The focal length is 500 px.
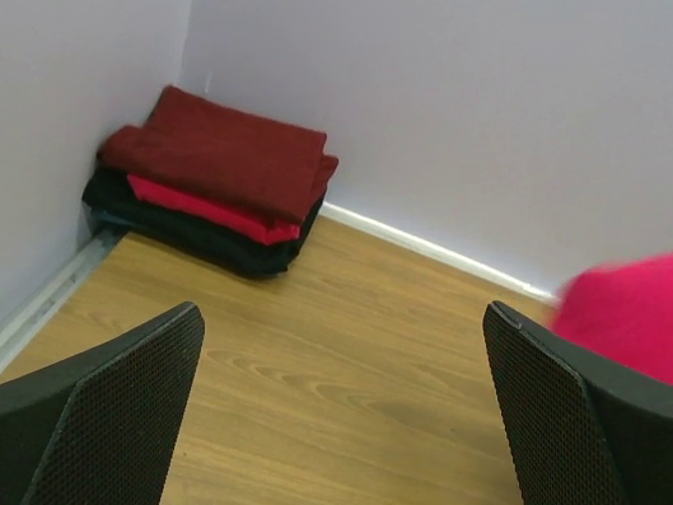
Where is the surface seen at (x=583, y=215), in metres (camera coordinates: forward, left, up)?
(0.733, -0.374, 0.056)

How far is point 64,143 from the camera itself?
48.1 centimetres

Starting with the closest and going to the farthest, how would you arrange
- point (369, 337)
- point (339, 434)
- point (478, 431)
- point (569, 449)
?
point (569, 449), point (339, 434), point (478, 431), point (369, 337)

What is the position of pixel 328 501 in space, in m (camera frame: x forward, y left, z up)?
(0.417, 0.006, -0.210)

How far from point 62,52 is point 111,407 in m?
0.431

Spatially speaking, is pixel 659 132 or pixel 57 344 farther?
pixel 659 132

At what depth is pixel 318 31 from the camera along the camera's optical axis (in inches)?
25.37

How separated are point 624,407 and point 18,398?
92 mm

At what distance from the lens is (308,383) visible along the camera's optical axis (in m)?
0.505

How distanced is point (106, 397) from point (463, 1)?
2.096 feet

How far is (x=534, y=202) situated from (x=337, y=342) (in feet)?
1.262

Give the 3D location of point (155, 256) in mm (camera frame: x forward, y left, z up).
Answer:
(568, 202, -4)

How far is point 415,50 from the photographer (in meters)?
0.640

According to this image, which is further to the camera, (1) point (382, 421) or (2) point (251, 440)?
(1) point (382, 421)

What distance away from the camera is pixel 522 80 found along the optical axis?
2.104ft

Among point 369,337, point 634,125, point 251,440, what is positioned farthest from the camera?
point 634,125

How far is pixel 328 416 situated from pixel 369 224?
35.5 cm

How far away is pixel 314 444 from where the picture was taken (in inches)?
17.92

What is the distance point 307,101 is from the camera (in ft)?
2.290

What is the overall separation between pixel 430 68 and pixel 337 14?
137 mm

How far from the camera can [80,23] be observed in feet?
1.440

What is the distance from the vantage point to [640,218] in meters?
0.722

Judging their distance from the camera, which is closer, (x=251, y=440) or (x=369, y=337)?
(x=251, y=440)
